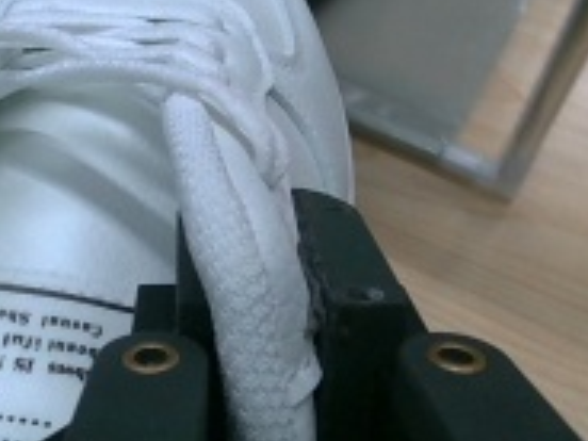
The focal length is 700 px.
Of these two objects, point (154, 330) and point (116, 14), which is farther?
point (116, 14)

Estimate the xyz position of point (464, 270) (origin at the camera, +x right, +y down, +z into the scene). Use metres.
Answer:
(0.066, 0.019, 0.283)

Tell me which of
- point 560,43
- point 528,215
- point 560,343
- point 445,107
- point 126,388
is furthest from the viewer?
point 445,107

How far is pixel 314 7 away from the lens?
0.355 metres

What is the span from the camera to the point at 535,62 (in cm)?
34.4

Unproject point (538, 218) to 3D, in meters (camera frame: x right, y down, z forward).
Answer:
(0.098, -0.001, 0.297)

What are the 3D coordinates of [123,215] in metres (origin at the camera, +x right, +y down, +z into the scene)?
(-0.029, -0.001, 0.114)

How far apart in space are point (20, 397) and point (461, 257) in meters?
0.224

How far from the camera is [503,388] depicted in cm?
7.2

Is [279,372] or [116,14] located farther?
[116,14]

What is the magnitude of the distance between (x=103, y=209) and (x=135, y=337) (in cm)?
4.3

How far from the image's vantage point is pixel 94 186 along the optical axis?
0.383 feet

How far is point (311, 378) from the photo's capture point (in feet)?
0.266

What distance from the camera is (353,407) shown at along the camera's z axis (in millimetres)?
80

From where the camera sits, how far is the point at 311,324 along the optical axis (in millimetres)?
85

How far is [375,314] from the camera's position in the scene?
0.079 m

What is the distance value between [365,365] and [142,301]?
3.0 centimetres

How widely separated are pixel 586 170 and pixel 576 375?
93 millimetres

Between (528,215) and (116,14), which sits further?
(528,215)

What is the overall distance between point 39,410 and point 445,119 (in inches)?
10.42

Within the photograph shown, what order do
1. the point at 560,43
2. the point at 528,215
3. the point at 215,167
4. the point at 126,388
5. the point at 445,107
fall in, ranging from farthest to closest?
the point at 445,107 > the point at 528,215 > the point at 560,43 > the point at 215,167 > the point at 126,388

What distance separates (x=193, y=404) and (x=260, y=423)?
0.013 metres

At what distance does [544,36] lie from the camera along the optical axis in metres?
0.353
